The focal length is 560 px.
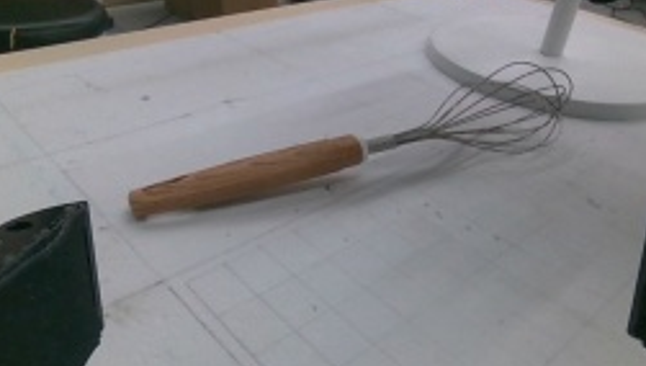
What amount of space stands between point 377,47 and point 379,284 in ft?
1.03

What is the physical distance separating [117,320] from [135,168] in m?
0.11

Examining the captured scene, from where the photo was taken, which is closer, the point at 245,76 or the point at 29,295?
the point at 29,295

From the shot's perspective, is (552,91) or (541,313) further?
(552,91)

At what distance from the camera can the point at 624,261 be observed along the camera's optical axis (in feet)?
0.89

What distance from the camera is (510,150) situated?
0.36m

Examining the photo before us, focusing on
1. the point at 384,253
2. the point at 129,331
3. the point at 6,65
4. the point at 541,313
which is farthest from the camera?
the point at 6,65

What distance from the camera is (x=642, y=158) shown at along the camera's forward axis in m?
0.37

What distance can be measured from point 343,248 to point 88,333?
0.18 m

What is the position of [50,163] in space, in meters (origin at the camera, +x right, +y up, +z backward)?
(-0.148, 0.010, -0.299)

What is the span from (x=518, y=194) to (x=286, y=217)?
13.3 centimetres

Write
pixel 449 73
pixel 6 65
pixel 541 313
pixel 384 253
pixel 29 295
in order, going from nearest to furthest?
1. pixel 29 295
2. pixel 541 313
3. pixel 384 253
4. pixel 6 65
5. pixel 449 73

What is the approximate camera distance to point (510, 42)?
51.5 cm

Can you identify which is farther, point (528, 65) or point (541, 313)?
point (528, 65)

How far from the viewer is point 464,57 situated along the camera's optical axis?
1.526 feet

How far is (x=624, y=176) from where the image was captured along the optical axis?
1.130 ft

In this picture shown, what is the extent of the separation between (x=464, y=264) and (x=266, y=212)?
0.323 ft

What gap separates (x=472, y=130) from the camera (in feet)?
1.24

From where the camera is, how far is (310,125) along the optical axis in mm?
365

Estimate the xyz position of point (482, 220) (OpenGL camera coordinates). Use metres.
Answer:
(0.082, -0.019, -0.290)

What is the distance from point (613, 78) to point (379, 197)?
0.889 ft

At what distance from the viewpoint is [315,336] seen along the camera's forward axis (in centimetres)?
21.4

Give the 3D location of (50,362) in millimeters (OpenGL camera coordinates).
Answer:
(-36, -24, -72)
